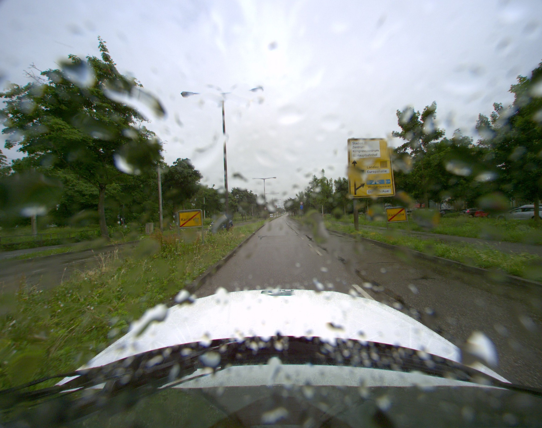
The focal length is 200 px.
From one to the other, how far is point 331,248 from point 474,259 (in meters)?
4.52

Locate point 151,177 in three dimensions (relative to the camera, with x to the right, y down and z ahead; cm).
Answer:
(-2602, -728, 4274)

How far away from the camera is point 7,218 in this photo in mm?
22759

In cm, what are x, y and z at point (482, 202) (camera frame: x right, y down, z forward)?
(3634, -176, 3544)

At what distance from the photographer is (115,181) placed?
1560cm

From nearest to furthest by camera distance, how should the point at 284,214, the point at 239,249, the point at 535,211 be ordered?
the point at 239,249
the point at 535,211
the point at 284,214

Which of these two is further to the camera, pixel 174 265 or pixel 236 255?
pixel 236 255

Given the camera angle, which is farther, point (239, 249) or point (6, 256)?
point (6, 256)

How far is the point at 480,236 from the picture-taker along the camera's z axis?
32.2 ft

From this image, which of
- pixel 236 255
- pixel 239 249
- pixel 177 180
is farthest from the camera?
pixel 177 180

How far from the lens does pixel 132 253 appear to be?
6.51m

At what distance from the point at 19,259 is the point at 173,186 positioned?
1771cm

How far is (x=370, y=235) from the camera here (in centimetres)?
1165

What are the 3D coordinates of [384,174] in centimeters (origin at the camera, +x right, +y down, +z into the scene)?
(768, -265, 1425)

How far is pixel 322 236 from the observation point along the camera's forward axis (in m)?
13.8

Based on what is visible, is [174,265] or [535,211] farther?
[535,211]

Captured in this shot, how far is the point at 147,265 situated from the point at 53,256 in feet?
33.3

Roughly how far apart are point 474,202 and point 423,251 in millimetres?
43382

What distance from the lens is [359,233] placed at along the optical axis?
12.8 m

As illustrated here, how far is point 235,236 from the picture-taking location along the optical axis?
10.6 metres

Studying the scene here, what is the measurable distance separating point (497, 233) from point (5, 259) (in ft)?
73.4

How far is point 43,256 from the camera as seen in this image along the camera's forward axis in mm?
10250

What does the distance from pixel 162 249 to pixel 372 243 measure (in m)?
8.85
